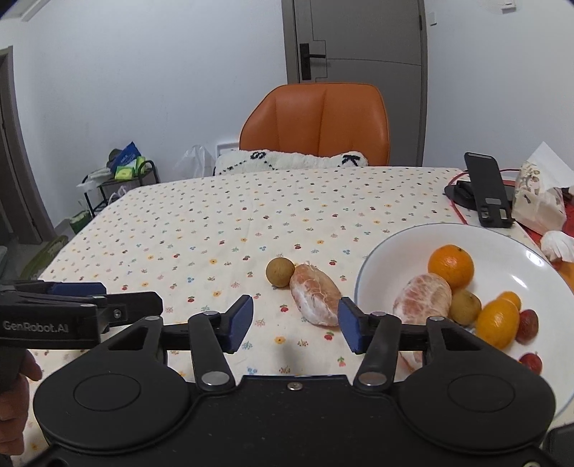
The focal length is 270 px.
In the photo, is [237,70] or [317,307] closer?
[317,307]

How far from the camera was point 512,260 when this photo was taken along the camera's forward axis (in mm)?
195

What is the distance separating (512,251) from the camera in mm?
197

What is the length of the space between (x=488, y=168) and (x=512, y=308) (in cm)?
27.0

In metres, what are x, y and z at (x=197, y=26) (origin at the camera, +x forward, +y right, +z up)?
(1.201, -0.611, 1.312)

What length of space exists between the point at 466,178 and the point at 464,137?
3.011 ft

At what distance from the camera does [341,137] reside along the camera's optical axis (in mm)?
727

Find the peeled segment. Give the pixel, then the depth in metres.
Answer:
(315, 299), 0.196 metres

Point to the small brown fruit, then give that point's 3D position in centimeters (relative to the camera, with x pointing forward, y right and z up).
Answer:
[280,272], at (23.1, -1.3, -3.1)

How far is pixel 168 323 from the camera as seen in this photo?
207mm

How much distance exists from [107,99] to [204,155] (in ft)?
3.227

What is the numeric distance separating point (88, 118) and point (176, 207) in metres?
1.989

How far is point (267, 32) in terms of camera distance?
125.0 centimetres

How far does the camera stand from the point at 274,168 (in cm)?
73.2

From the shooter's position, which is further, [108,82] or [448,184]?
[108,82]

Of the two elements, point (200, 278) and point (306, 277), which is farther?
point (200, 278)

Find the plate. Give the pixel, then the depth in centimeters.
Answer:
(502, 244), 20.5 centimeters

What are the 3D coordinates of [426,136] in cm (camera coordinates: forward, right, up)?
(151.6, 85.9, 65.6)

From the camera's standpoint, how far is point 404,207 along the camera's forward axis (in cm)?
34.7

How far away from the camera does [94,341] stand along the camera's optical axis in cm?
8.8
